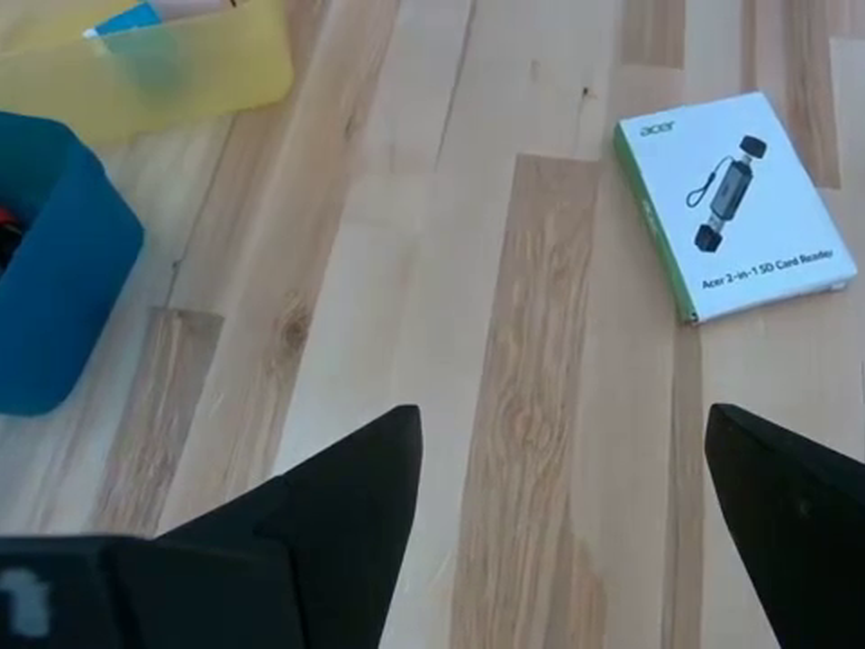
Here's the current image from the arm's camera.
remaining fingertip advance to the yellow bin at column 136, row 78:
22.9 centimeters
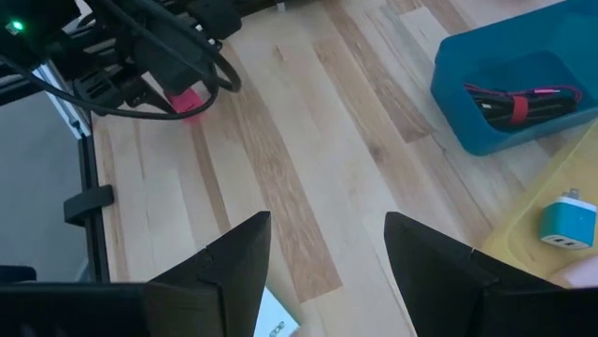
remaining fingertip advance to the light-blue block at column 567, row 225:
14.0 centimeters
